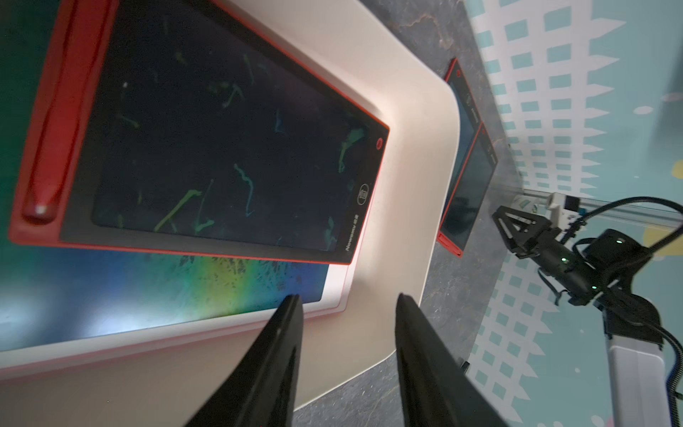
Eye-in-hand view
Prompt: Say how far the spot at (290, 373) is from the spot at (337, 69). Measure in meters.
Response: Just about 0.211 meters.

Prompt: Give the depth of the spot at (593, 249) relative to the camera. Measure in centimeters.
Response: Somewhere near 42.9 centimeters.

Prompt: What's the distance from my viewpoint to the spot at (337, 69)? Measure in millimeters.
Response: It's 209 millimeters away.

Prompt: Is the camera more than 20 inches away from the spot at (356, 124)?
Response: No.

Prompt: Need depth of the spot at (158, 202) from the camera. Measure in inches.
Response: I'd estimate 5.6 inches.

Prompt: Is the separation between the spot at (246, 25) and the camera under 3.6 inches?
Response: No.

